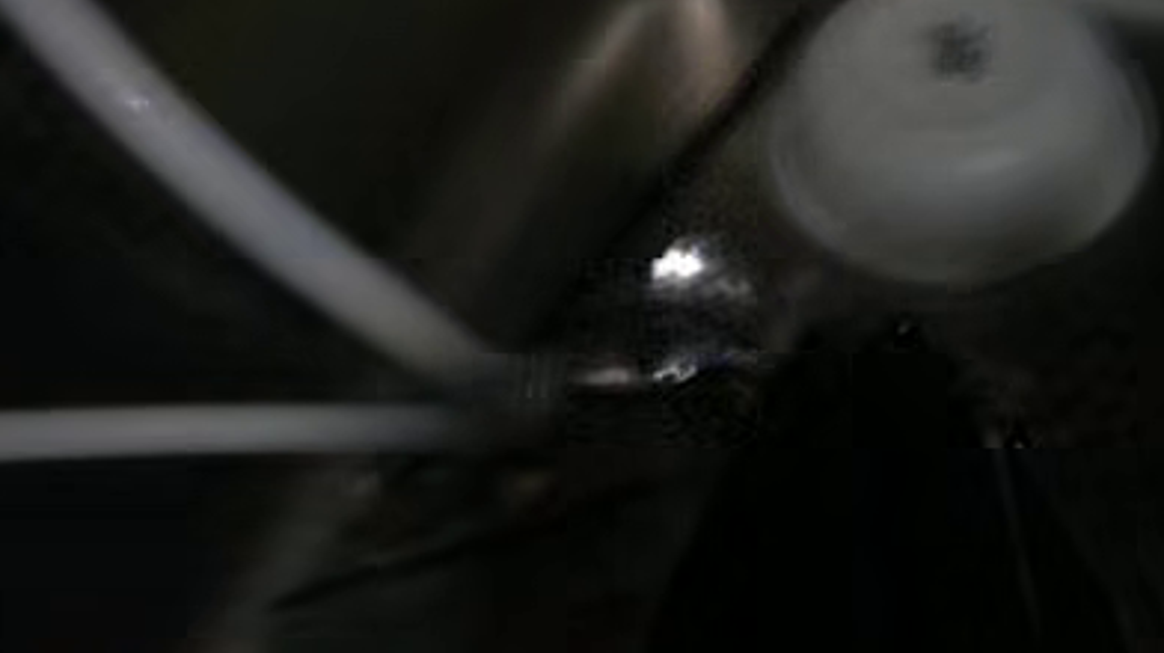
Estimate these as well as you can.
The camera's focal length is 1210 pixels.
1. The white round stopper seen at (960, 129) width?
13.9 cm.
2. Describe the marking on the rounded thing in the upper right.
It has a small, dark, blurry spot near its top.
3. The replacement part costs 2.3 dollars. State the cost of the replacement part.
2.3 dollars
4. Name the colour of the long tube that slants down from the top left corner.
The slanting tube is pale grey or off-white.
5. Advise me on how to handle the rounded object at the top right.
Grip it gently around its sides and move slowly, as the view is dark and blurry.
